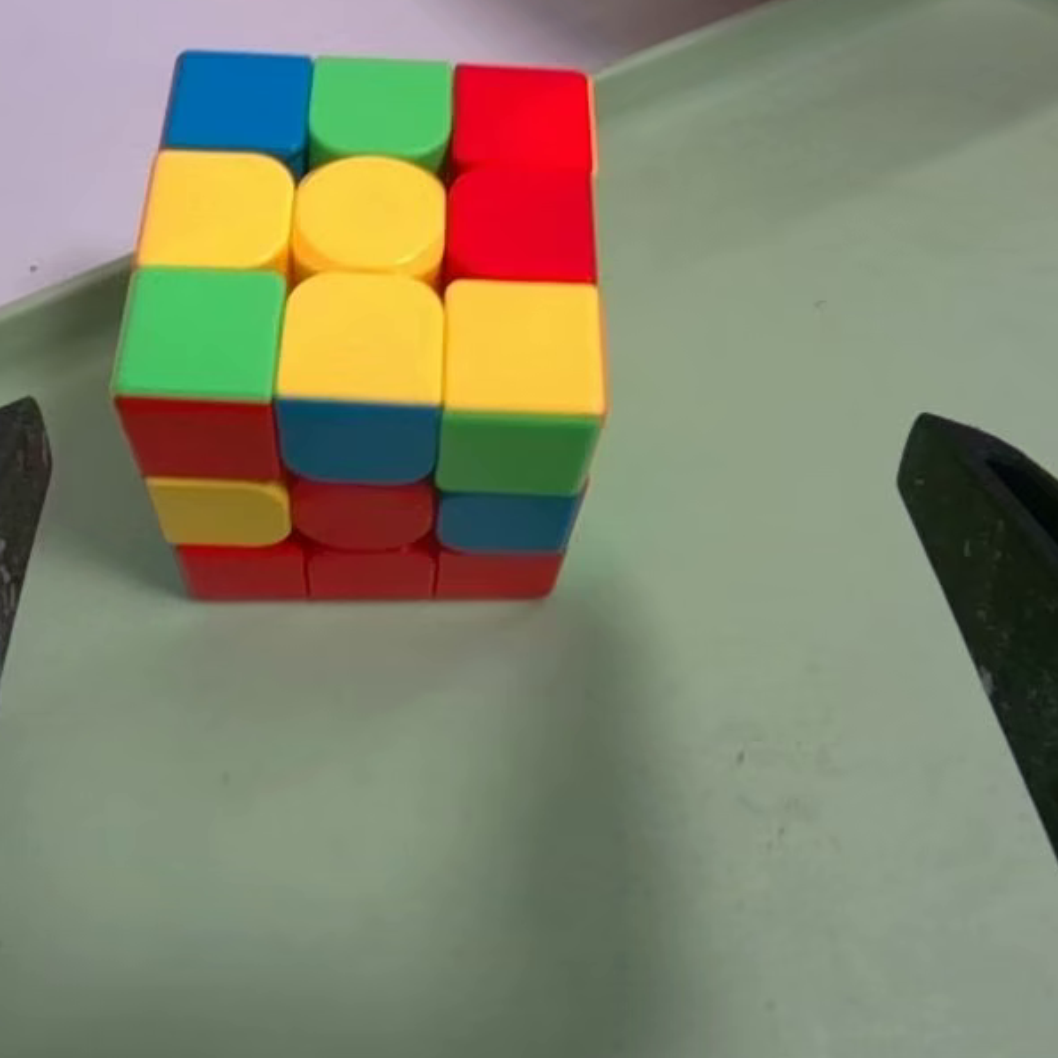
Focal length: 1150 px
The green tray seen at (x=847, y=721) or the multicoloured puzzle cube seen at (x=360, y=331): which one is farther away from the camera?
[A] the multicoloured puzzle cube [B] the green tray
B
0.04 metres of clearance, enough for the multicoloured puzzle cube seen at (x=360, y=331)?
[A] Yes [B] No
B
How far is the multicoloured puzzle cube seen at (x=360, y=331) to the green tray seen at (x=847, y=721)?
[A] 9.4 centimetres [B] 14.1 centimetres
A
